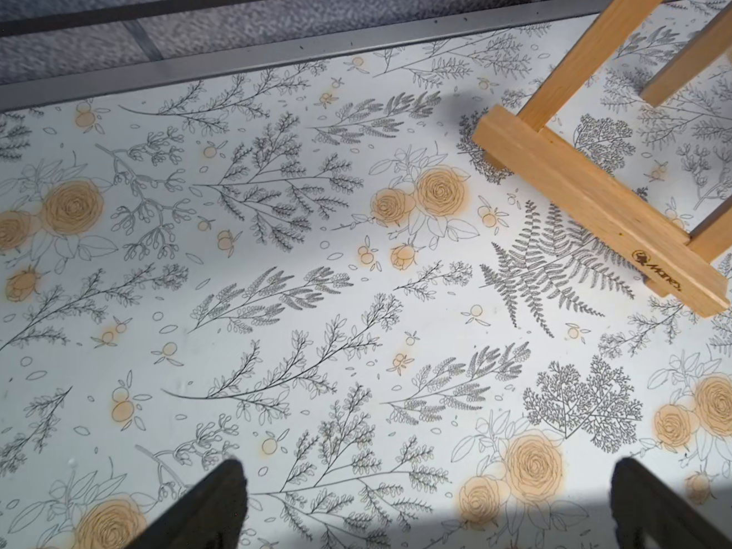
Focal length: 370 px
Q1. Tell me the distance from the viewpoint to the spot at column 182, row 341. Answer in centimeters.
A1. Roughly 27.4 cm from the viewpoint.

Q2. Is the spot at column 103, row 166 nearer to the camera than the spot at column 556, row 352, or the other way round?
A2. The spot at column 556, row 352 is the nearer one.

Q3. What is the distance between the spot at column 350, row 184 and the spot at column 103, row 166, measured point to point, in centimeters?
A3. roughly 17.8 cm

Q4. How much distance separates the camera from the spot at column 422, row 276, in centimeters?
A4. It's roughly 27.3 cm from the lens.

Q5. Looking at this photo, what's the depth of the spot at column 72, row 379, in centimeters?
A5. The camera is 27.4 cm from the spot at column 72, row 379.

